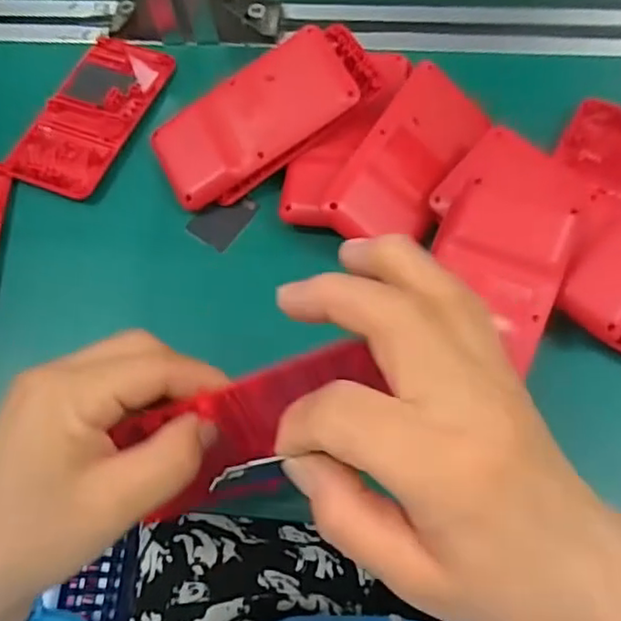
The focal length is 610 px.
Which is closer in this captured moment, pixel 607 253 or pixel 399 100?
pixel 607 253

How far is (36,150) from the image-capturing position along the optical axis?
39.1 centimetres

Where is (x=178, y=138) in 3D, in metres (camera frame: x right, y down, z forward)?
(-0.079, -0.103, 0.367)

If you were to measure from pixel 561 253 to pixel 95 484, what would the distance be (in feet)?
0.77

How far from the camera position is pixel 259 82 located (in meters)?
0.36

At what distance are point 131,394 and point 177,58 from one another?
11.27 inches

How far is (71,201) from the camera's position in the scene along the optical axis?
37.5cm

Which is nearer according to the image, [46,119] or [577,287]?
[577,287]

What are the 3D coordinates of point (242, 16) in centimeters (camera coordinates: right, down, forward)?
(-4.5, -19.5, 40.9)

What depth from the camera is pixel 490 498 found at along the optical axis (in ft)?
0.52

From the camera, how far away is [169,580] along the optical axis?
1.595 feet

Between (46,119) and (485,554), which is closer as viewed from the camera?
(485,554)

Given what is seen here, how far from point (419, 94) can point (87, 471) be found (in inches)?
10.72

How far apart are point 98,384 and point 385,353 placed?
0.10 m

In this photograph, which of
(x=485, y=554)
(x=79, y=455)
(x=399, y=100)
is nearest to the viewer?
(x=485, y=554)

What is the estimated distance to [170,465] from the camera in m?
0.21

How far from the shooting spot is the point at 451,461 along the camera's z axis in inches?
6.15

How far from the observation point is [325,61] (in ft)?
1.17

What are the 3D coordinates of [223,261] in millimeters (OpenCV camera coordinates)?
(-51, -29, 360)

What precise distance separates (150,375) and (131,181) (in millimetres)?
202

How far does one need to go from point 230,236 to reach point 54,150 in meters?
0.13

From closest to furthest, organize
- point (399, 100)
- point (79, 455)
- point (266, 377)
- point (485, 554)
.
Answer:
point (485, 554), point (79, 455), point (266, 377), point (399, 100)

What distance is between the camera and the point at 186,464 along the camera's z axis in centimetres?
21.5
